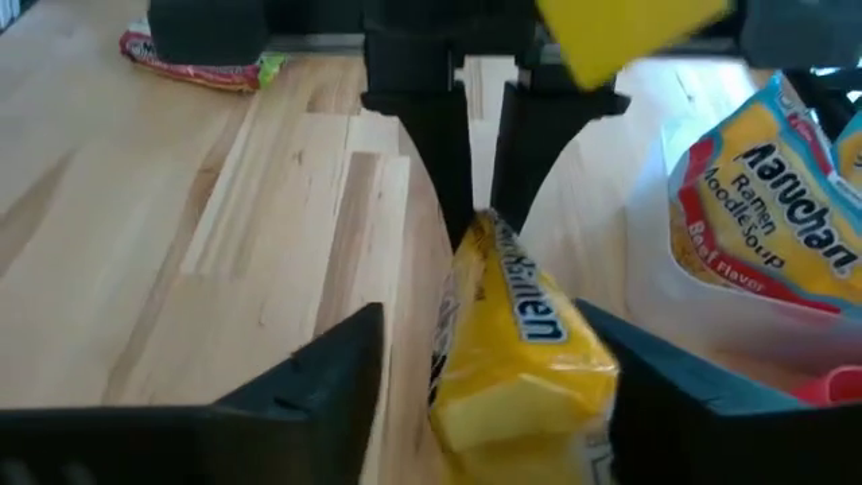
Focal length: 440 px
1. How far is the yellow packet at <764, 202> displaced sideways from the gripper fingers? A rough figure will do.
Just about 0.15 m right.
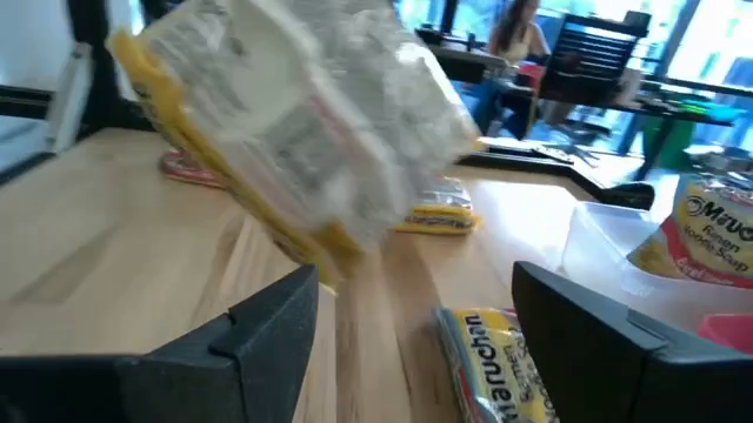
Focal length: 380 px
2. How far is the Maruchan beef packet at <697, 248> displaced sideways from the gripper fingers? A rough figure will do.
Just about 0.27 m right.
